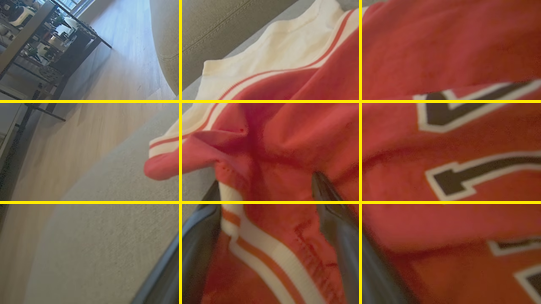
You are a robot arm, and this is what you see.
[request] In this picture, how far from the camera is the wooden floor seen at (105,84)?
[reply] 1.371 metres
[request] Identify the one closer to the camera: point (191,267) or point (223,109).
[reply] point (191,267)
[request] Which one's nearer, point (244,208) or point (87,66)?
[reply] point (244,208)
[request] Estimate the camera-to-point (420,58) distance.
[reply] 0.084 metres
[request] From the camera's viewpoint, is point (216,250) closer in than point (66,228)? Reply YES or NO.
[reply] YES
